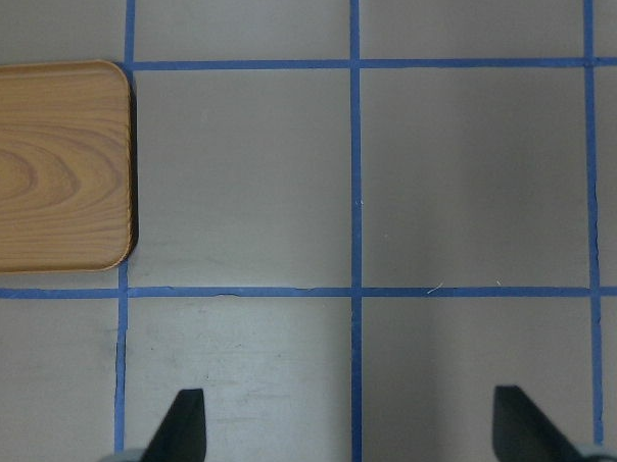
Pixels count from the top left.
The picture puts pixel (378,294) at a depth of 48.5 cm.
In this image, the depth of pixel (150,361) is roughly 48.7 cm.
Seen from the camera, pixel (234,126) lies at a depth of 49.9 cm.
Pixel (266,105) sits 49.9 cm from the camera.
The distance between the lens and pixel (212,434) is 48.1 cm.
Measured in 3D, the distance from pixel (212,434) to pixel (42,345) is 20.0 cm.
